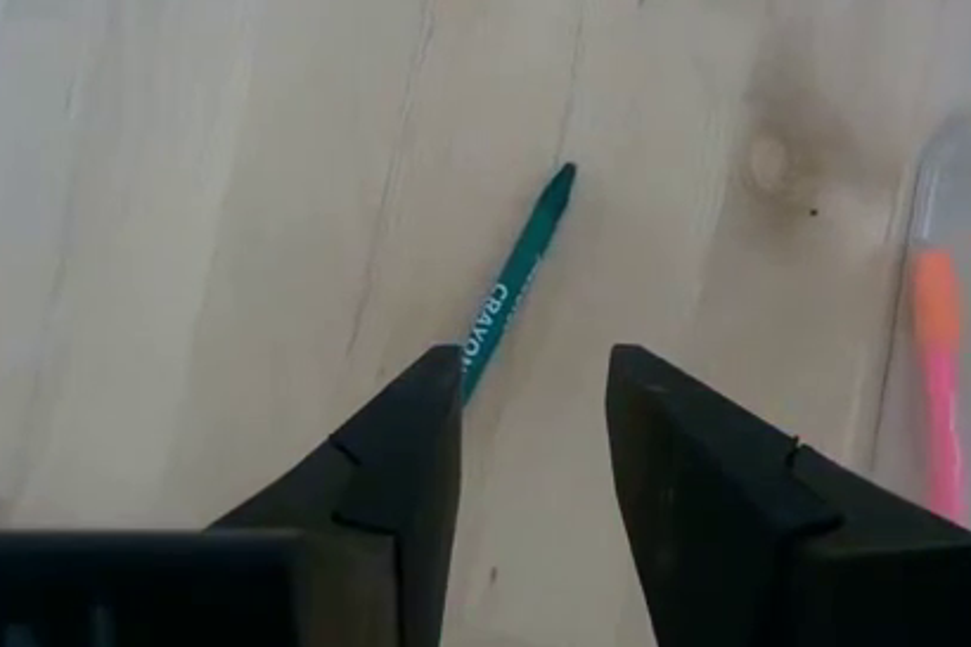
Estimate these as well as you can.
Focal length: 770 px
Are the gripper fingertips closer than 21 centimeters to the dark green pen @ <538, 231>?
(A) Yes
(B) No
Answer:
(A) Yes
